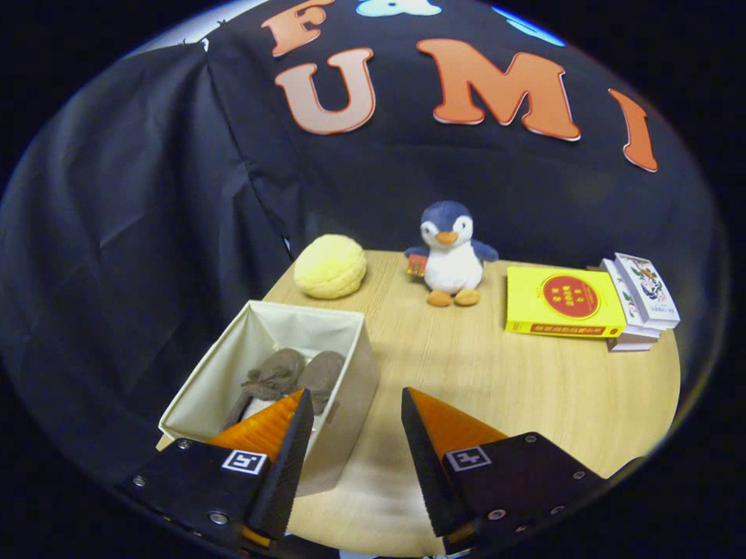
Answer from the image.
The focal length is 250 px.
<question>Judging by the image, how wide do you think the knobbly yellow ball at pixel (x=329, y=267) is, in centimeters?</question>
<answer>16.1 cm</answer>
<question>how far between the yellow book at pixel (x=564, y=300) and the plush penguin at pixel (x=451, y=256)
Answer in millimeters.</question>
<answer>262 mm</answer>
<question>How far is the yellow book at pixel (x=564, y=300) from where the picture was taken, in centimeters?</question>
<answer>37.9 cm</answer>
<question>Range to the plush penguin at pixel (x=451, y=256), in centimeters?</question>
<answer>46.7 cm</answer>
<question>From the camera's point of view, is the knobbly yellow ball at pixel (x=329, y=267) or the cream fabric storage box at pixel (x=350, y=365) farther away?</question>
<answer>the knobbly yellow ball</answer>
